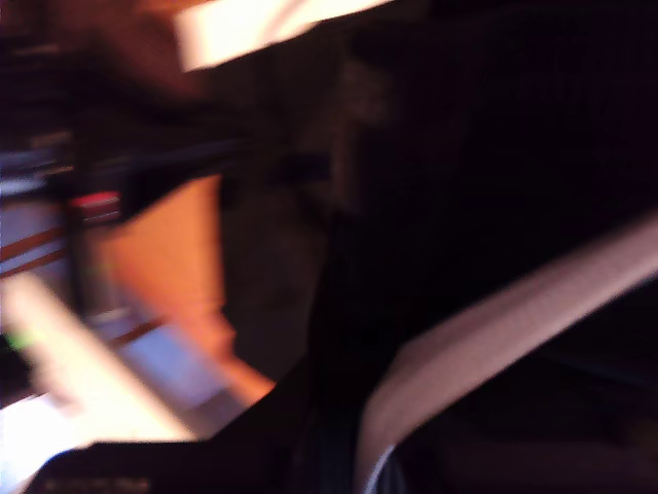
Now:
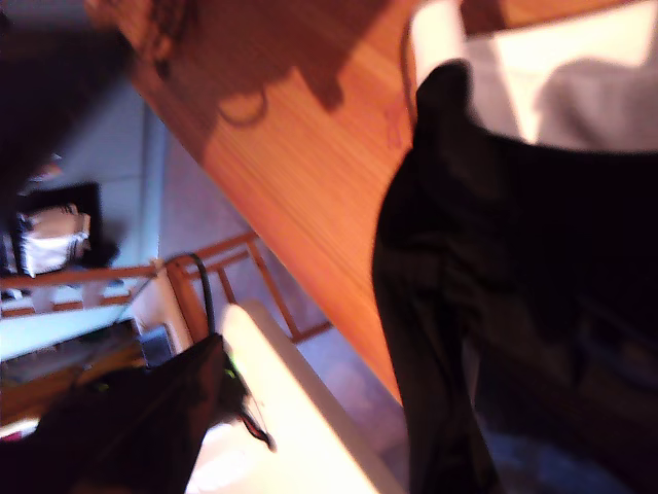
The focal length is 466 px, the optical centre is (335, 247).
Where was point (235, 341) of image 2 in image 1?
[18, 314]
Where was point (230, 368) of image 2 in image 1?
[16, 345]
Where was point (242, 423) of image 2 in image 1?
[37, 401]
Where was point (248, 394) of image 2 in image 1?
[38, 368]
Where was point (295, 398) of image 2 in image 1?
[86, 360]
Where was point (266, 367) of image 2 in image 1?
[54, 335]
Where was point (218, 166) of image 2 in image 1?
out of view
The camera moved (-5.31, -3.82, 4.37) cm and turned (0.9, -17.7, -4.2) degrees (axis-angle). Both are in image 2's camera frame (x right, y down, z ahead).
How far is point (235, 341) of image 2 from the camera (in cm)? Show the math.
In image 1: (18, 314)
Lens distortion: small
With the camera's turn undone = (18, 314) rotated by (-0.9, 17.7, 4.2) degrees = (193, 296)
Shift in y = 296 - 341 = -45 px
Pixels from centre = 296 - 247 = 49 px
Depth = (focal length × move down - pixels from centre × move ahead) / shift = (466 × (-3.82) - 49 × 4.37) / (-45) = (-1780.12 - 214.13) / (-45) = -1994.25 / (-45) = 44.3 cm
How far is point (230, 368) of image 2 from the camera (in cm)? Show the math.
In image 1: (16, 345)
Lens distortion: small
With the camera's turn undone = (16, 345) rotated by (-0.9, 17.7, 4.2) degrees = (189, 323)
Shift in y = 323 - 368 = -45 px
Pixels from centre = 323 - 247 = 76 px
Depth = (focal length × move down - pixels from centre × move ahead) / shift = (466 × (-3.82) - 76 × 4.37) / (-45) = (-1780.12 - 332.12) / (-45) = -2112.24 / (-45) = 46.9 cm
